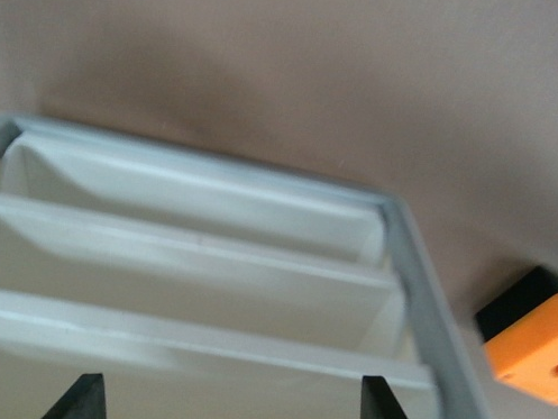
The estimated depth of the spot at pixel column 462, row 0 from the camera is 24.9 cm.
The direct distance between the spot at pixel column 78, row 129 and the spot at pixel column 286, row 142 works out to 14.1 cm.
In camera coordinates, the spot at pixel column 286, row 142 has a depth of 30.1 cm.
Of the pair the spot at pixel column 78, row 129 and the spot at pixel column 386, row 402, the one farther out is the spot at pixel column 78, row 129.
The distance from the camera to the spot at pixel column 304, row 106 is 28.7 cm.
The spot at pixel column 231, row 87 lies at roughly 28.1 cm from the camera.
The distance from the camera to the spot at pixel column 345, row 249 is 32.4 cm.
